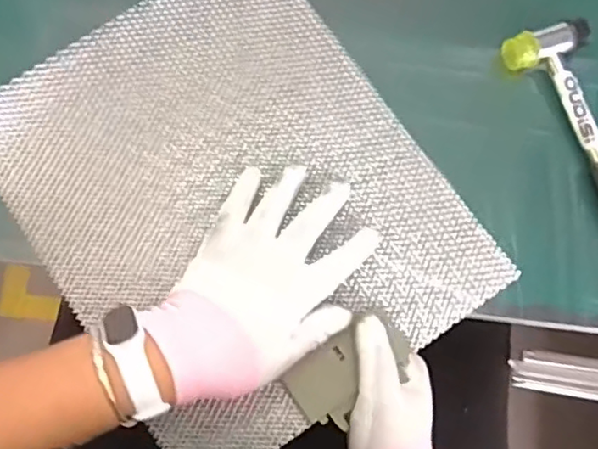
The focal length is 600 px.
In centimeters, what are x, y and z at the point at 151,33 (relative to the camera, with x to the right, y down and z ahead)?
(-11.4, -14.6, 45.6)

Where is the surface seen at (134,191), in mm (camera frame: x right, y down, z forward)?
(-124, -25, 444)

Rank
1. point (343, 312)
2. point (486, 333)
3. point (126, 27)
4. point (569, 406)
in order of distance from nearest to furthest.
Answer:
point (343, 312)
point (126, 27)
point (486, 333)
point (569, 406)

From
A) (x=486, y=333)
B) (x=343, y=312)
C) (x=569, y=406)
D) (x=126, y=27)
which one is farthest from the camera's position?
(x=569, y=406)

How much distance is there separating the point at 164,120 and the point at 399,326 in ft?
0.75

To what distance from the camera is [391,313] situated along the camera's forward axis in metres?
0.43

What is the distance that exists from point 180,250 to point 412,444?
0.684ft

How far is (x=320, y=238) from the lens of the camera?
42.1 centimetres

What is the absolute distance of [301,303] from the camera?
403 mm

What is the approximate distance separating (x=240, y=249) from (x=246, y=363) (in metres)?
0.08

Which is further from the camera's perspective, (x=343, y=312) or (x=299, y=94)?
(x=299, y=94)

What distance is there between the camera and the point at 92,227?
43.4cm

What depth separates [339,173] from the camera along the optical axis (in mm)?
450

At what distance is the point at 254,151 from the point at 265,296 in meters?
0.11

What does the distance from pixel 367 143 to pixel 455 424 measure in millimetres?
322

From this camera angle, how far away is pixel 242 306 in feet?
1.29

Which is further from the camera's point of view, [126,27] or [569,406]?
[569,406]

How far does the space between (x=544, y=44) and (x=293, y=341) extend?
0.29 meters

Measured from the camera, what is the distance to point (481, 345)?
0.63 m

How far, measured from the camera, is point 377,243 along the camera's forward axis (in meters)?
0.43

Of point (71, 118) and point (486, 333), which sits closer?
point (71, 118)

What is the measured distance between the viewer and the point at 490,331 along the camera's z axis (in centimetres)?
63.1

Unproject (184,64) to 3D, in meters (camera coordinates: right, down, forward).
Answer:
(-0.088, -0.122, 0.458)
